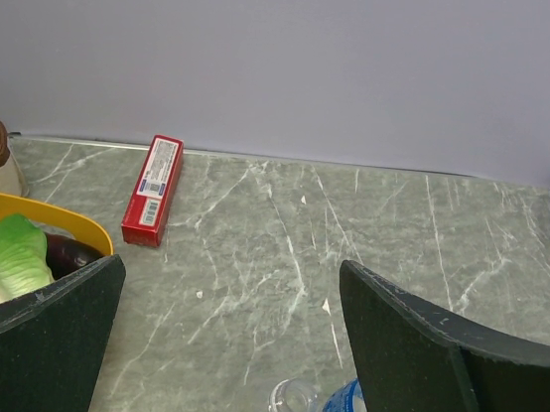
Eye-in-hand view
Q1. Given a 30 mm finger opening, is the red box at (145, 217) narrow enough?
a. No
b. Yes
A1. a.

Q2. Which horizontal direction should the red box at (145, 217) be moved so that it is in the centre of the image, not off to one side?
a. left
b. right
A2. b.

